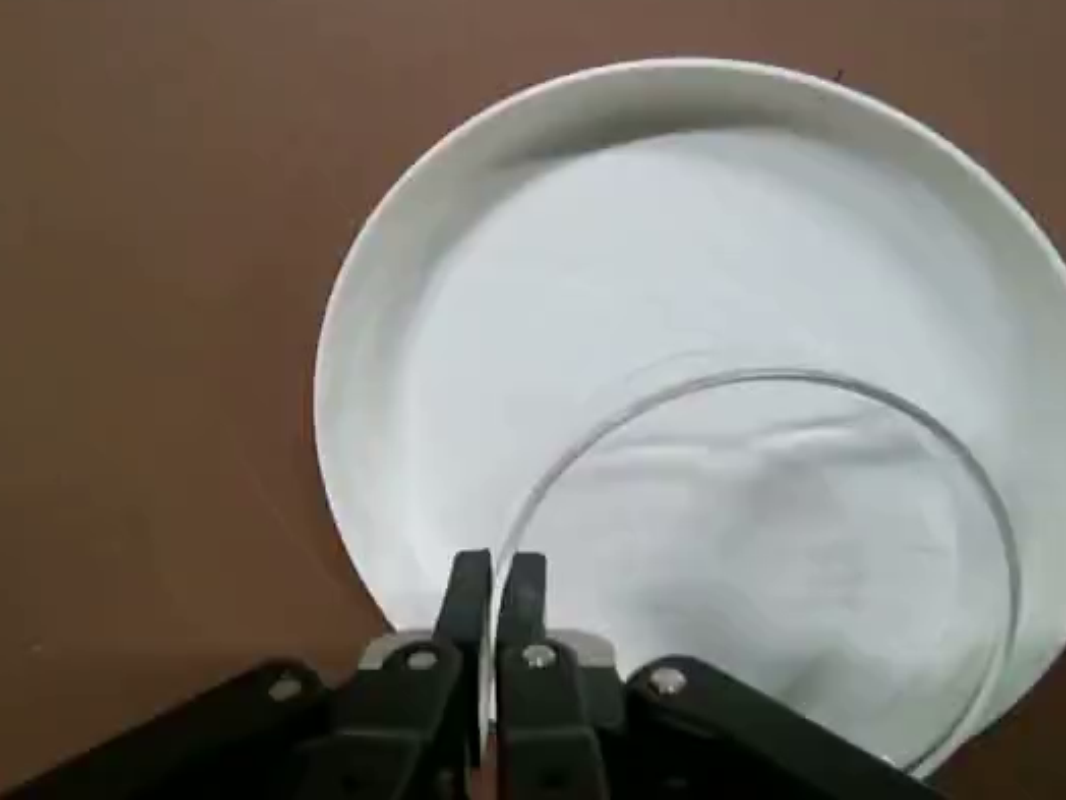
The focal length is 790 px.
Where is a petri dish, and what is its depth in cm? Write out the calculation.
Pixel: (786, 526)
Endpoints: (555, 461), (1014, 621)
Size in pixels = √((1014 − 555)² + (621 − 461)²) = 486 px
True size ≈ 11.3 cm
Distance from the camera = focal length × true size / size in pixels = 790 × 11.3 / 486 = 18.4 cm
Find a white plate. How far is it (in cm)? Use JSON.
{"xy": [629, 218], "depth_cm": 18.6}
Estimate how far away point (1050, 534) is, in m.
0.17
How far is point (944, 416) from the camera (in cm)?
17.6
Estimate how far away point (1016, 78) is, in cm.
16.0
